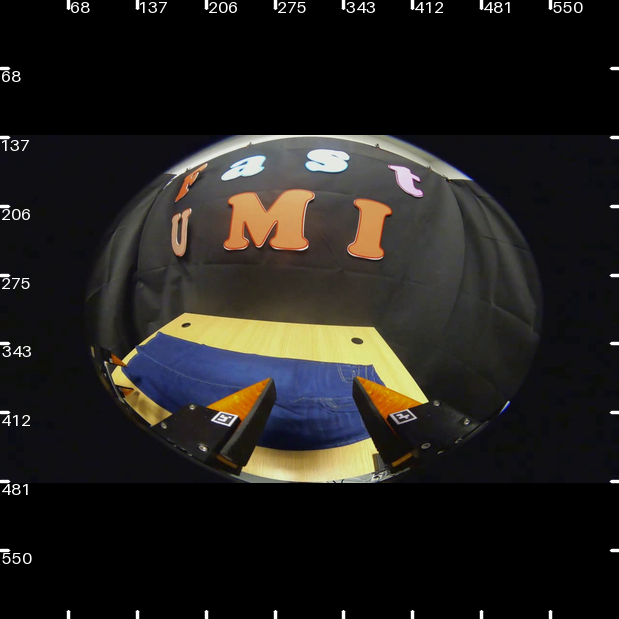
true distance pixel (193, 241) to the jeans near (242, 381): 0.67 metres
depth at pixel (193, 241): 0.47 metres
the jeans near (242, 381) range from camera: 0.33 metres
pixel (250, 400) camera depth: 0.10 metres
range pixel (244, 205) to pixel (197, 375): 0.68 metres
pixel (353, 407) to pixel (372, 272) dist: 0.53 metres
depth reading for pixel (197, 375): 0.31 metres
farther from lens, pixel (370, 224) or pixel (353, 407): Pixel (370, 224)
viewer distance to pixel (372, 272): 0.56 metres
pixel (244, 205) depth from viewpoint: 0.42 metres
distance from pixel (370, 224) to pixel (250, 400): 0.65 metres
